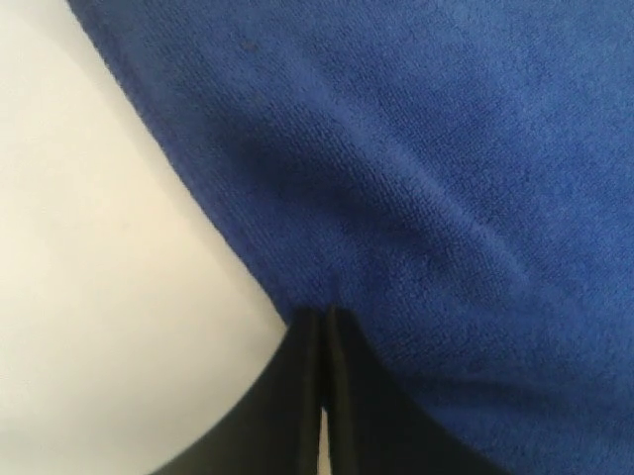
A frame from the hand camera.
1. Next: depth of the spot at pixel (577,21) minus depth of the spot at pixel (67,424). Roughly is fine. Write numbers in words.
four centimetres
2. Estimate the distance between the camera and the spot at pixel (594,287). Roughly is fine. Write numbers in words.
fourteen centimetres
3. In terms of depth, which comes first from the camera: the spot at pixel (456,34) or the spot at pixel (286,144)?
the spot at pixel (286,144)
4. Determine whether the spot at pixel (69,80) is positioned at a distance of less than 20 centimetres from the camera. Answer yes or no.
yes
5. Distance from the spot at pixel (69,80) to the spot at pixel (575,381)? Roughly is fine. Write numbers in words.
sixteen centimetres
